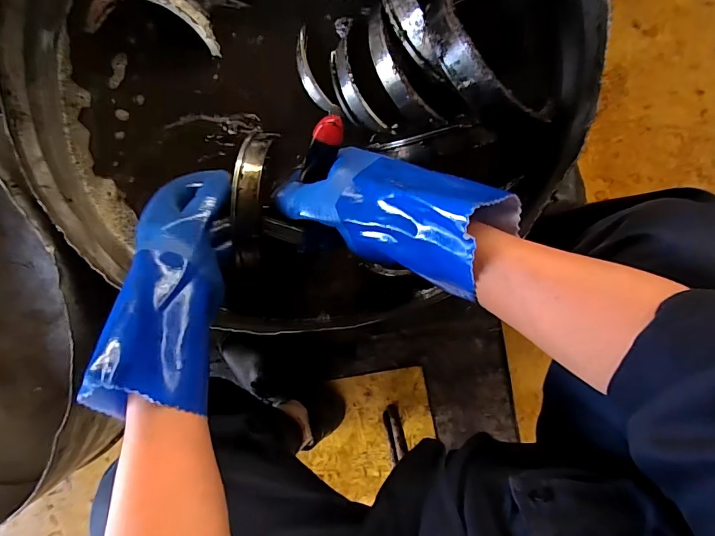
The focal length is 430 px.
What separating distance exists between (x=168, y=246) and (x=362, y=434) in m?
0.62

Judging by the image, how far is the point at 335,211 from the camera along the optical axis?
1.131 feet

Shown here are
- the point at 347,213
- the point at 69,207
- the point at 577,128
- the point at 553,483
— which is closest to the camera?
the point at 553,483

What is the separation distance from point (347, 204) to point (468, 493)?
9.25 inches

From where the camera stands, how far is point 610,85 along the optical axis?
2.414ft

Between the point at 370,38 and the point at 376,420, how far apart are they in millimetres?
666

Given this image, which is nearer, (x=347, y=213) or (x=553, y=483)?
(x=553, y=483)

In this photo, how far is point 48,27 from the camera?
1.584ft

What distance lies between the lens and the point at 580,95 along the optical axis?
426 millimetres

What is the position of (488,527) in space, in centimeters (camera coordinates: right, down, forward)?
(8.6, 17.1, 28.1)

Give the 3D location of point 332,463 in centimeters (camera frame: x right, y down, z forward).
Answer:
(-5.1, 39.4, 85.7)

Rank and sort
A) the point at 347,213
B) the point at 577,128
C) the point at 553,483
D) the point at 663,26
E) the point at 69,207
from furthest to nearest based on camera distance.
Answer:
the point at 663,26, the point at 69,207, the point at 577,128, the point at 347,213, the point at 553,483

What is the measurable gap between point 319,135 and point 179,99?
0.26m

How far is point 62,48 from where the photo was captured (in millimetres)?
503

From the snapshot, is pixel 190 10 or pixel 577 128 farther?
pixel 190 10

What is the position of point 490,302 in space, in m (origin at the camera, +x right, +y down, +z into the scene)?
(0.095, 0.025, 0.305)

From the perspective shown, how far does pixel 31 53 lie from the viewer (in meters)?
0.47

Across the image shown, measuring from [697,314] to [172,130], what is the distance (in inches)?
20.59

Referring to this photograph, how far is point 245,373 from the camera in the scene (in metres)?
0.79

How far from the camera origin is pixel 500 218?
33.3cm

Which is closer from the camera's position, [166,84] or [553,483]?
[553,483]

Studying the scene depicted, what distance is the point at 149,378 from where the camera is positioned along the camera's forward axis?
0.31m

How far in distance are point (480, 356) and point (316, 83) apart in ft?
1.89
